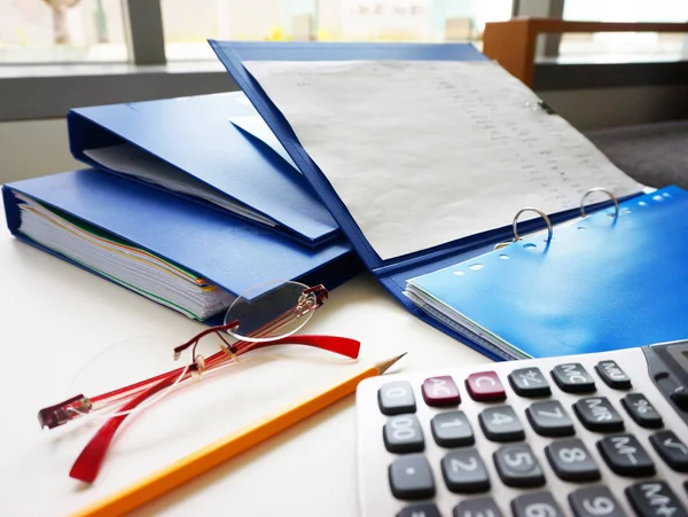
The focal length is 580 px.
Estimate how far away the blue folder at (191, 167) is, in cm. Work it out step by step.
Endpoints: (67, 125), (337, 225)
True size ≈ 23.7 cm
Size in pixels = √((337 - 67)² + (225 - 125)²) = 288 px
Distance = focal length · true size / size in pixels = 580 · 23.7 / 288 = 47.7 cm
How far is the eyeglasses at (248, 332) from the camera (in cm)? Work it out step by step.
Endpoints: (40, 425), (328, 290)
True size ≈ 17.4 cm
Size in pixels = √((328 - 40)² + (425 - 290)²) = 318 px
Distance = focal length · true size / size in pixels = 580 · 17.4 / 318 = 31.7 cm
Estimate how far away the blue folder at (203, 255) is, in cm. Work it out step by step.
Endpoints: (2, 188), (342, 283)
True size ≈ 24.7 cm
Size in pixels = √((342 - 2)² + (283 - 188)²) = 353 px
Distance = focal length · true size / size in pixels = 580 · 24.7 / 353 = 40.6 cm
